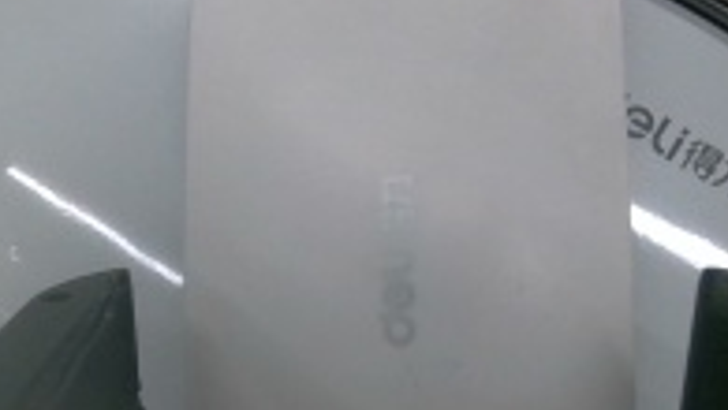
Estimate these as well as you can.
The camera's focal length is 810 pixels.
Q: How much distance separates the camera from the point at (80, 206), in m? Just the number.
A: 0.147
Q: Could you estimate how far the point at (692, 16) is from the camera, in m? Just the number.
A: 0.139
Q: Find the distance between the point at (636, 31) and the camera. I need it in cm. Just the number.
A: 14.0
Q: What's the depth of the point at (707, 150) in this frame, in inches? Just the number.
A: 5.4
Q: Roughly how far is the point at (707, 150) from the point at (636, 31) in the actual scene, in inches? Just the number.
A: 0.9
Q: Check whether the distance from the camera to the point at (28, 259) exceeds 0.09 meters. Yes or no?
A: Yes
